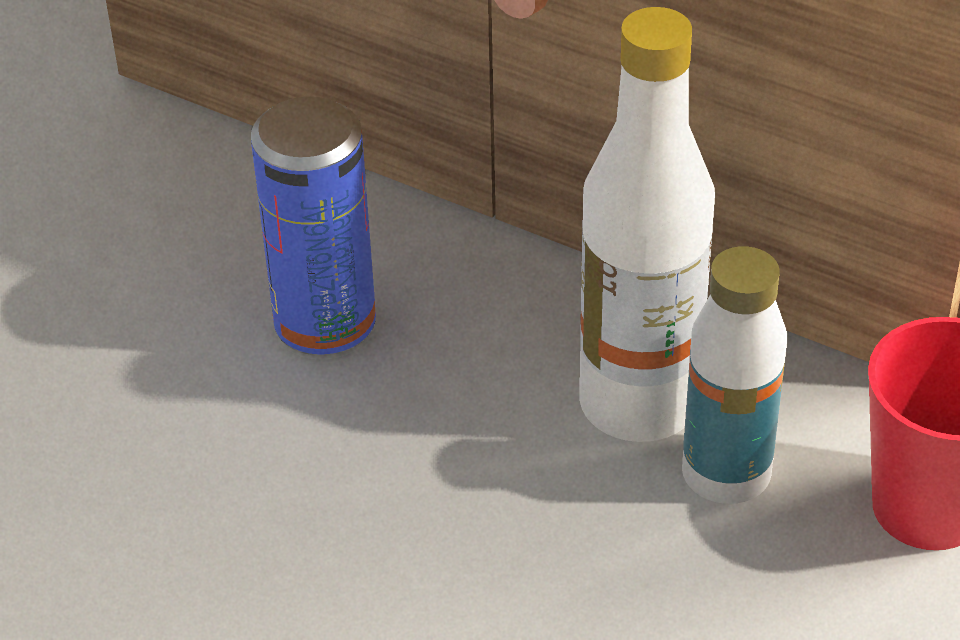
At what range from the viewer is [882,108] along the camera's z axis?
981 millimetres

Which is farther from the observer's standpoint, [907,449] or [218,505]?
[218,505]

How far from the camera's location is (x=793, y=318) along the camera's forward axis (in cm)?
109.9

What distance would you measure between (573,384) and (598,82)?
152 mm

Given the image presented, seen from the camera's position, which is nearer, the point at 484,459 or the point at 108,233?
the point at 484,459

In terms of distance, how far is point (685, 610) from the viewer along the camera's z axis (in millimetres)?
986

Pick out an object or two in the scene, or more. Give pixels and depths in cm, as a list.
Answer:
- bottle (645,240): 96.4 cm

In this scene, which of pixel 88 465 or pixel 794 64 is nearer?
pixel 794 64

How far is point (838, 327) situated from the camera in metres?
1.086

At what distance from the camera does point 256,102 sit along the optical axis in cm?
121.6

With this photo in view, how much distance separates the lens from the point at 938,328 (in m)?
0.990

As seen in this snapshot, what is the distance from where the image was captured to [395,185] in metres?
1.197

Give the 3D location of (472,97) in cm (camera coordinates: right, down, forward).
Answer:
(-0.4, -11.6, 112.0)

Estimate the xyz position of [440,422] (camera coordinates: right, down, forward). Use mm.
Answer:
(-20, 51, 1071)

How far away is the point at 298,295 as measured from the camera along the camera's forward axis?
1.072 meters

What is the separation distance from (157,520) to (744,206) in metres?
0.325

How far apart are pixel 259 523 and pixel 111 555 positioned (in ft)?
0.233

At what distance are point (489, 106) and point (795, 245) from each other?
6.94 inches
